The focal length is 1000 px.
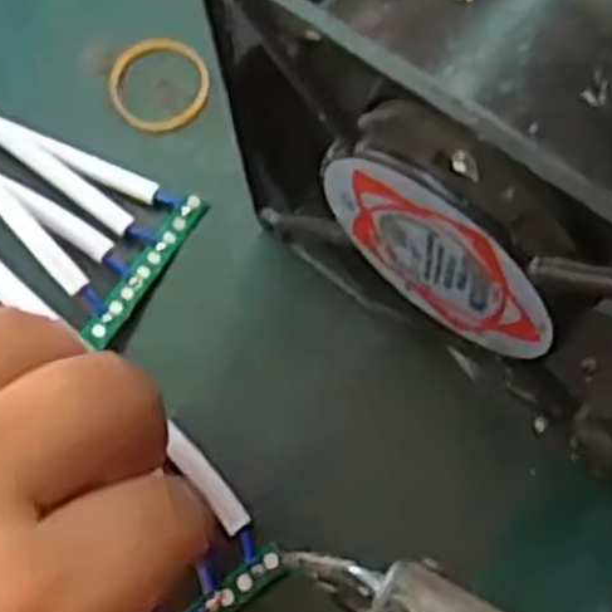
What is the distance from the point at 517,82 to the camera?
0.163 m

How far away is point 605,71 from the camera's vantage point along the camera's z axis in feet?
0.541

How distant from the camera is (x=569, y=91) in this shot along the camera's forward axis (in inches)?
6.46

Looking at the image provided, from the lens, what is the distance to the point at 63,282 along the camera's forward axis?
0.885ft

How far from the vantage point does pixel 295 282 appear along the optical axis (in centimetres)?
28.4

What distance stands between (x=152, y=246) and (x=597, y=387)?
0.126 metres

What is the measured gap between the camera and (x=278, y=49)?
0.189 metres

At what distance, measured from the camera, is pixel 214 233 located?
0.949ft

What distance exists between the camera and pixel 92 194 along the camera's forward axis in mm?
289

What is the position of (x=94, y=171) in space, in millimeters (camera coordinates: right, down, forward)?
(-62, -40, 294)

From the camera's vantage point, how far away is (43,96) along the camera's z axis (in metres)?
0.304

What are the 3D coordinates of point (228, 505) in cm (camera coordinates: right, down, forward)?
(-1.9, 4.8, 25.5)

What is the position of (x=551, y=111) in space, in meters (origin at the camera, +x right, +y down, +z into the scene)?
(0.041, -0.033, 0.163)
